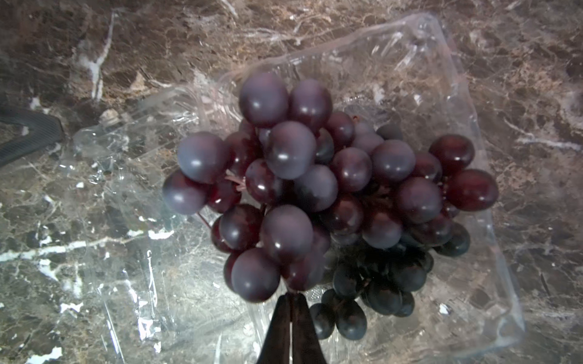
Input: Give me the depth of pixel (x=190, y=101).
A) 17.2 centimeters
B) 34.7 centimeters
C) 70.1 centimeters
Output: A)
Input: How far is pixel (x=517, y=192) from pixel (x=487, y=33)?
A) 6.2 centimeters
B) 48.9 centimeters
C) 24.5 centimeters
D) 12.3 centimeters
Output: D)
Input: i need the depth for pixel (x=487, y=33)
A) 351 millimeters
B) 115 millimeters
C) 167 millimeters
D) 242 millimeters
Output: C)
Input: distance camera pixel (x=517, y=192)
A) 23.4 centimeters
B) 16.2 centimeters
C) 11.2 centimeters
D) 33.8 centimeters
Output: B)
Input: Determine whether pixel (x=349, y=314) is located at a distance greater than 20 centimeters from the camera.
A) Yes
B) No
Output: B)
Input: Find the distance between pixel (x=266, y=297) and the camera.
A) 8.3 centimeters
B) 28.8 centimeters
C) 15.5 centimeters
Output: A)
